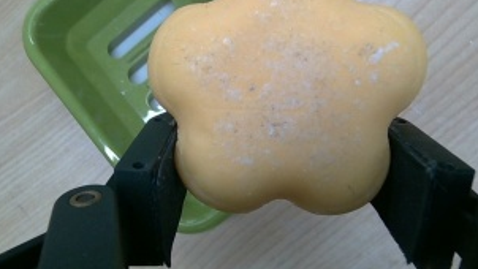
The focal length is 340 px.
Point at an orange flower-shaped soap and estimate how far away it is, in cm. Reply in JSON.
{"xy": [285, 64], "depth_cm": 7.2}
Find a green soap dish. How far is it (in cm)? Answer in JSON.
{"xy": [94, 19], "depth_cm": 17.1}
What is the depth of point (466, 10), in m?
0.173
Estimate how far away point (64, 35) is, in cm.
16.8
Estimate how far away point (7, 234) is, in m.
0.194
